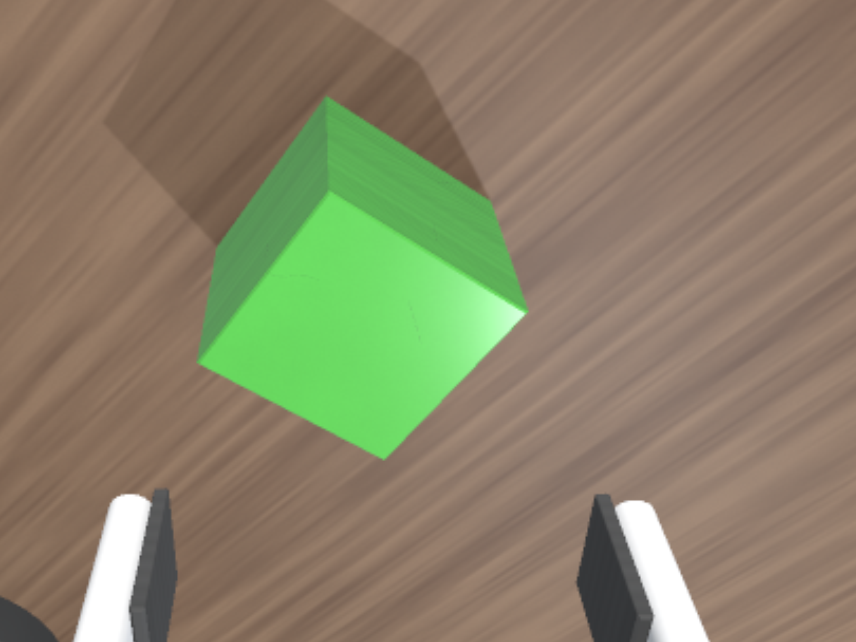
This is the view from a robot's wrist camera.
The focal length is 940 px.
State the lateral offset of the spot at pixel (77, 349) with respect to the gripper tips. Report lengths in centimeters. Around 8.3 centimeters left.
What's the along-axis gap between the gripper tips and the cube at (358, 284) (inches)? Still 2.7 inches.
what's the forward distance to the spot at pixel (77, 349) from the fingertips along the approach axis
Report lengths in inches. About 4.9 inches.
